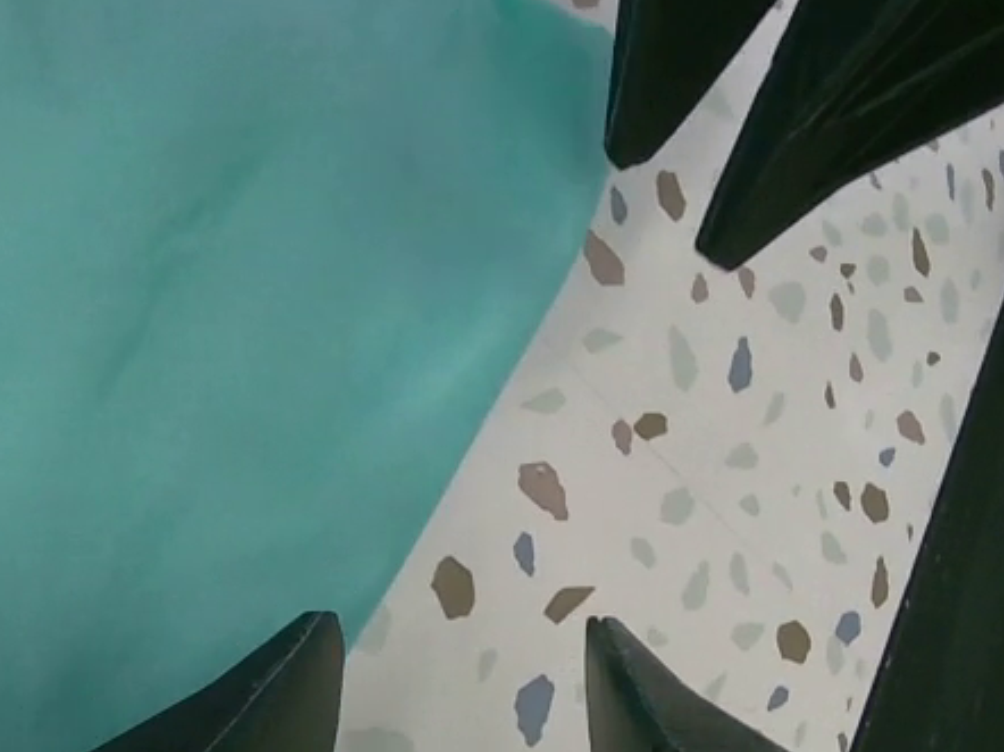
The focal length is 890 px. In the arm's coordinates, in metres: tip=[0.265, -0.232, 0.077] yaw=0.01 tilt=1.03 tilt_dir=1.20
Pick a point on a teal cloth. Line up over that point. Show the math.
Teal cloth: pixel (173, 244)
Going straight down, the gripper lands at: (318, 614)
Offset right in the picture ≈ -0.036 m
Offset up in the picture ≈ 0.077 m
Picture right, in the arm's axes = (cos(yaw), sin(yaw)) = (cos(0.01), sin(0.01)) = (1.000, 0.010)
Picture up, in the arm's axes = (-sin(yaw), cos(yaw)) = (-0.010, 1.000)
Move = offset right × picture right + offset up × picture up = -0.036 × (1.000, 0.010) + 0.077 × (-0.010, 1.000) = (-0.037, 0.077) m
New position = tip + move = (0.265, -0.232) + (-0.037, 0.077) = (0.228, -0.155) m
Distance to move = √((-0.037)² + 0.077²) = 0.085 m
Lined up to begin with (within 0.02 m)? 0.085 ≥ 0.02, so no
